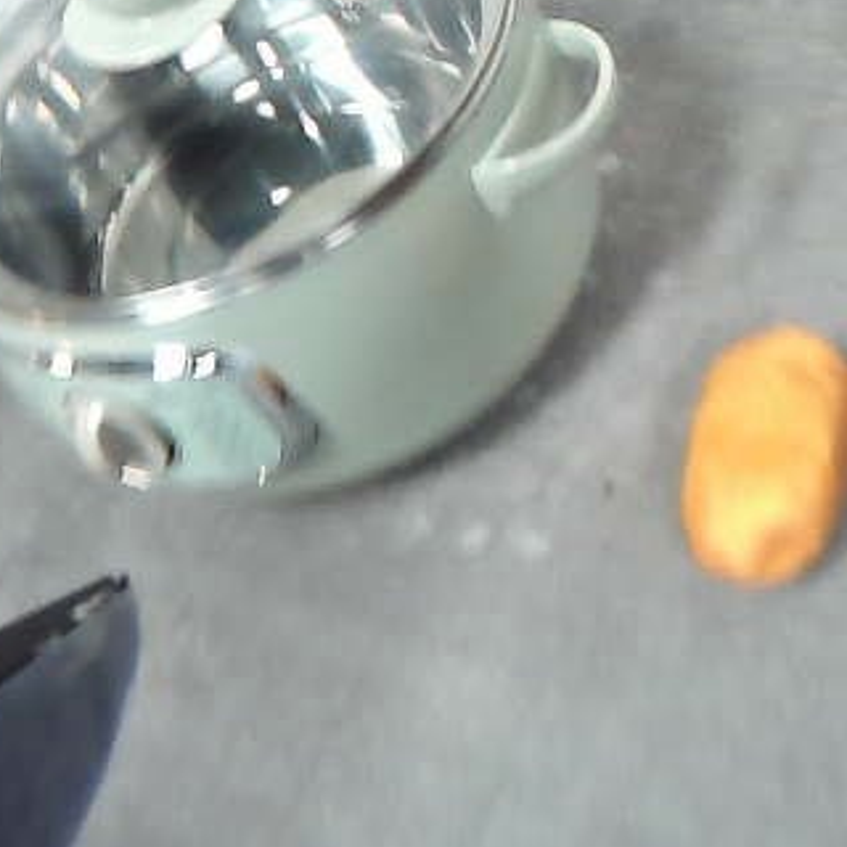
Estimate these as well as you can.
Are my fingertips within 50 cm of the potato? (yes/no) Yes
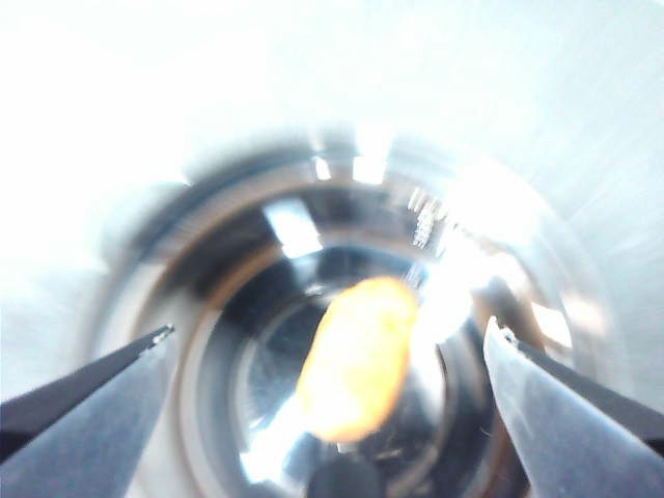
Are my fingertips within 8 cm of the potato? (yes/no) No
